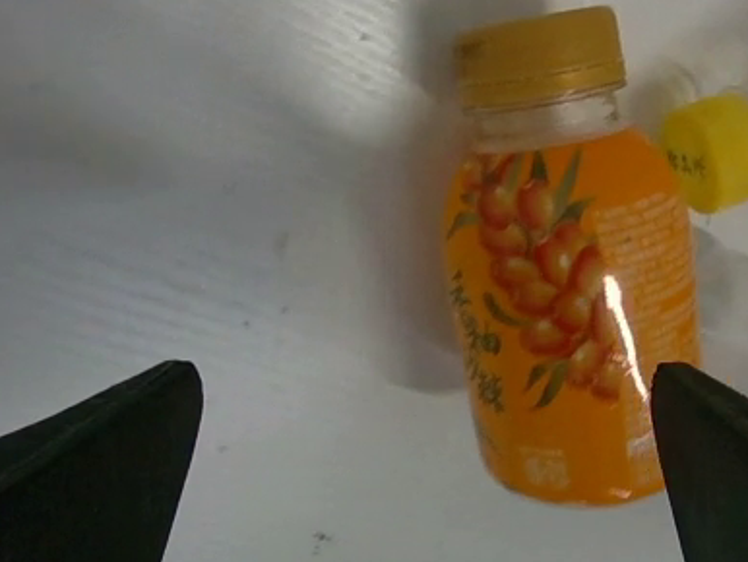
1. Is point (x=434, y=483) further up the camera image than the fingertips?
No.
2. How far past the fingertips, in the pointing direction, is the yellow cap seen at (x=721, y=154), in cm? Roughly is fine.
Around 8 centimeters.
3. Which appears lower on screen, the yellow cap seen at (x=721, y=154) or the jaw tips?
The jaw tips.
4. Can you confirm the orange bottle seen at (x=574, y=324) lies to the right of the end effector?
Yes.
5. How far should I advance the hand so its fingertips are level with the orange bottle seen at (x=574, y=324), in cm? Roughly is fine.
Around 2 centimeters.
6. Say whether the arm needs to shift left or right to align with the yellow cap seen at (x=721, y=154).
Right.
